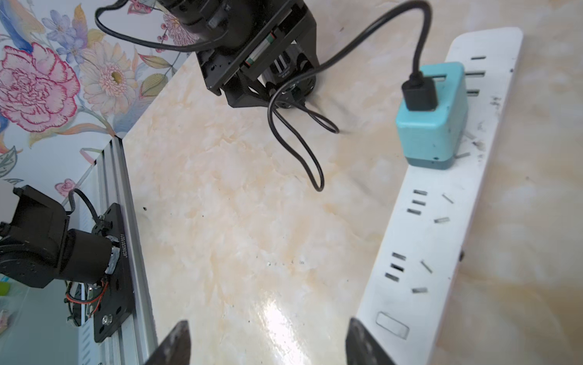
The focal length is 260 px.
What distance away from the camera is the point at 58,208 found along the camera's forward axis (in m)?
0.299

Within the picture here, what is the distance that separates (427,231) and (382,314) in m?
0.054

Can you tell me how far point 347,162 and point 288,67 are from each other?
0.326 feet

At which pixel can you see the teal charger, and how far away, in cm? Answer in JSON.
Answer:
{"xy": [432, 129], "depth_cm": 14.6}

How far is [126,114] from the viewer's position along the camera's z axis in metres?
0.551

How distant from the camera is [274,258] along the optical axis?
23.5cm

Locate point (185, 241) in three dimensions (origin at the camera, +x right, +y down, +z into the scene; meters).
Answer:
(-0.130, 0.067, 0.303)

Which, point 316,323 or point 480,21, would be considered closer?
point 316,323

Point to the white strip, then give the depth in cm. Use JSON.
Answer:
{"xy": [428, 229], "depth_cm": 16.5}

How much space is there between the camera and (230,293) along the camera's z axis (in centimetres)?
24.2

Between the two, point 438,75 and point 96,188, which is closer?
point 438,75

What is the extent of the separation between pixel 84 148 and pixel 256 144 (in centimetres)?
47.8

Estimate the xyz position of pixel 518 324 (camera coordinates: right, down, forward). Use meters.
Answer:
(0.121, 0.072, 0.150)

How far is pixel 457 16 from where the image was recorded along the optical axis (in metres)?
0.247

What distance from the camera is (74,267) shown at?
0.980 feet

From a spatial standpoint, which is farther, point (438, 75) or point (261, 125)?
point (261, 125)

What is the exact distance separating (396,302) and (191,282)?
21.1 cm

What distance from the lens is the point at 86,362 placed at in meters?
0.301

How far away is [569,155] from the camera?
17.1 cm
